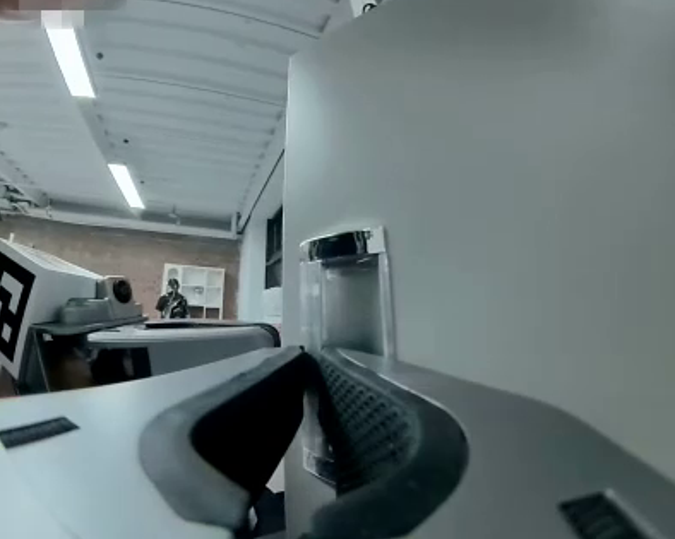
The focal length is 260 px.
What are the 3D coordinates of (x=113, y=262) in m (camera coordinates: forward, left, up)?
(3.425, 3.639, -0.033)

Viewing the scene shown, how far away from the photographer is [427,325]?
0.098 m

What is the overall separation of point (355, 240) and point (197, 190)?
3.910 meters

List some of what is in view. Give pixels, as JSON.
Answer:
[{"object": "locker door", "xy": [597, 206]}]

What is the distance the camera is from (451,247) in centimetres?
9.3

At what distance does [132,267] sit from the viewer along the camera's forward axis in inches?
140.65

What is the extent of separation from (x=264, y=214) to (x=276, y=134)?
1637mm

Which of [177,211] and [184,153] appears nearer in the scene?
[184,153]

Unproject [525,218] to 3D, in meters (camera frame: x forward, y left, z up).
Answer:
(0.079, -0.065, 0.015)

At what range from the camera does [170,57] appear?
124.1cm

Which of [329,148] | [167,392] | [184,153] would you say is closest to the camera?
[167,392]

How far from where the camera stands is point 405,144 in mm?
101

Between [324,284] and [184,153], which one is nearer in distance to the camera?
[324,284]

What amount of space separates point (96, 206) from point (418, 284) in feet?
16.180

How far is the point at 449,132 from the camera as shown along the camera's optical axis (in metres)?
0.093

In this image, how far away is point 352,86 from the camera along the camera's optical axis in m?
0.113

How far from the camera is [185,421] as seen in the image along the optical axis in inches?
2.14

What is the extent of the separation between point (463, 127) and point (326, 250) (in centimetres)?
7.8
